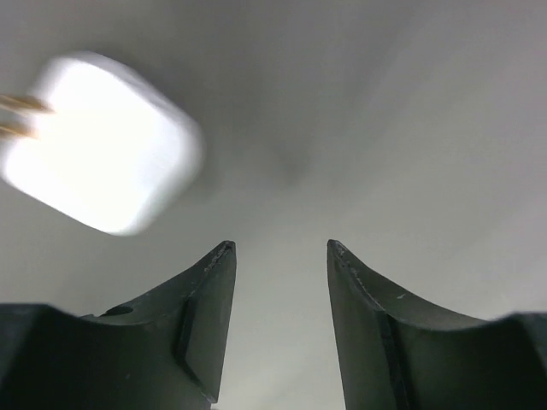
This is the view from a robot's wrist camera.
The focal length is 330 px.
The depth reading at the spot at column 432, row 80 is 149 mm.
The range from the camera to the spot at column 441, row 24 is 137 mm.
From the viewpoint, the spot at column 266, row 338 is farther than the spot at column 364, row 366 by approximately 157 mm.
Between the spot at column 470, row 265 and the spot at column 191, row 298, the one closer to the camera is the spot at column 191, row 298.
